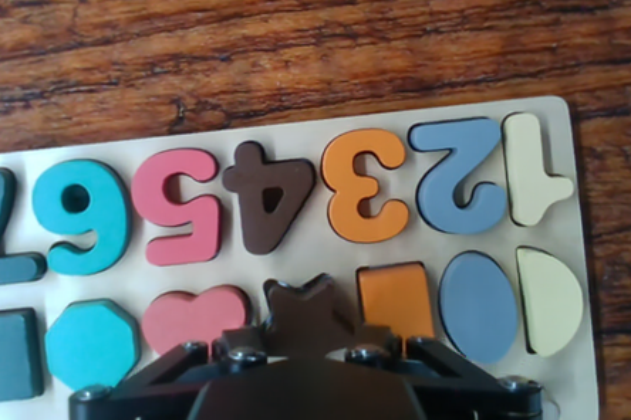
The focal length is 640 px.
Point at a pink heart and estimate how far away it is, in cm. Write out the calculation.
Position in the image: (185, 318)
Edge pixels: (143, 326), (247, 311)
Apparent size = √((247 - 143)² + (326 - 311)²) = 105 px
Real size ≈ 4.0 cm
Depth = focal length · real size / apparent size = 640 · 4.0 / 105 = 24.4 cm
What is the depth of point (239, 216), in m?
0.248
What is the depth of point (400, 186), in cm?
25.6
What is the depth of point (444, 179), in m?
0.251
